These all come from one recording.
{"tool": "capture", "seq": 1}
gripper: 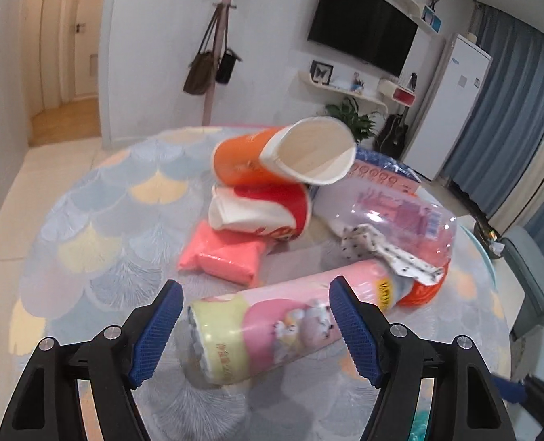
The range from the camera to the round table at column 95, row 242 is 16.7 cm.
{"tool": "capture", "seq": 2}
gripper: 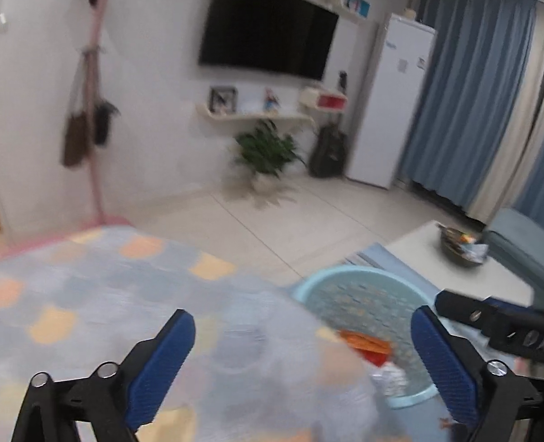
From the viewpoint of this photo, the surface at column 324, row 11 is 166.6 cm away.
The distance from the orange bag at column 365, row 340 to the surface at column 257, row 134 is 176.4 cm.
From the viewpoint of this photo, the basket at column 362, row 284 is 47.5 cm away.
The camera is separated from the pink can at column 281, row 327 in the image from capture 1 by 11.6 cm.
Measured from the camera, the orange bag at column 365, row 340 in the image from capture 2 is 45.1 cm away.
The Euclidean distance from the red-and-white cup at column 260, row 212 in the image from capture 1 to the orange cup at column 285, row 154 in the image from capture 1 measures 4.2 cm.
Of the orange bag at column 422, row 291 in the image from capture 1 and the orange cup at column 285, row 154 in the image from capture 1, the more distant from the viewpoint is the orange bag.
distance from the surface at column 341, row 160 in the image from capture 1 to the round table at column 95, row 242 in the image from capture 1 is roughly 21.7 cm
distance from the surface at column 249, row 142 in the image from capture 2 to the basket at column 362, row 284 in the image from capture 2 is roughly 160.6 cm
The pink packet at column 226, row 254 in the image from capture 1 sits 17.0 cm from the camera.
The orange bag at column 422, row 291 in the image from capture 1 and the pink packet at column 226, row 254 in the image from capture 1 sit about 18.3 cm from each other.
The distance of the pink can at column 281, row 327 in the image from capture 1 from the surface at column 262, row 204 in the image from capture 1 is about 8.5 cm.
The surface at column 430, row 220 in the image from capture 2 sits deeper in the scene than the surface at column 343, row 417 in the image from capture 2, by 209.1 cm.
